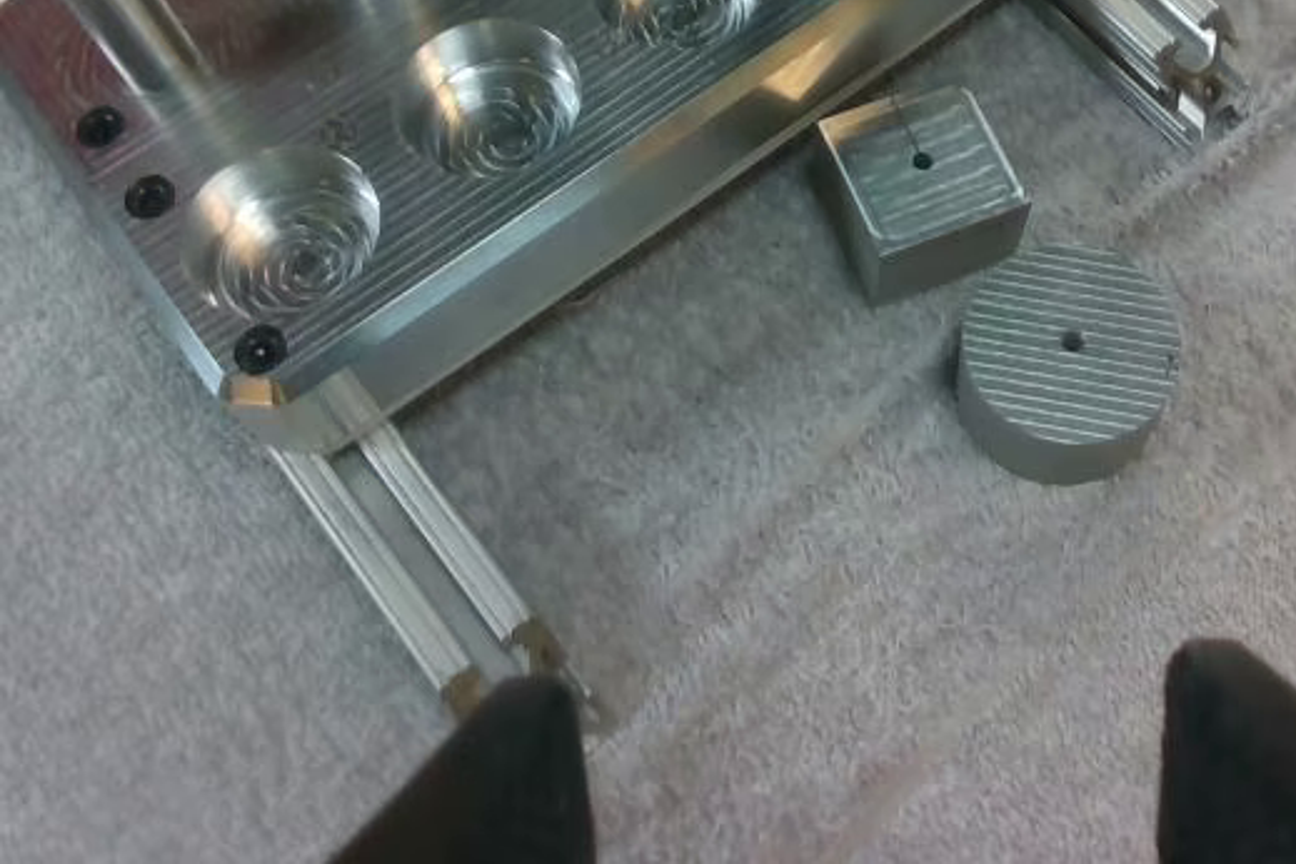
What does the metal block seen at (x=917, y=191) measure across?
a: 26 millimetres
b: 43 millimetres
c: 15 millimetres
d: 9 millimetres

b

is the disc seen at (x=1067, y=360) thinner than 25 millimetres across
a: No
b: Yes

a

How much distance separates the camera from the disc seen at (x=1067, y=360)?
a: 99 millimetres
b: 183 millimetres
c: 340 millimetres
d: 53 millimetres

c

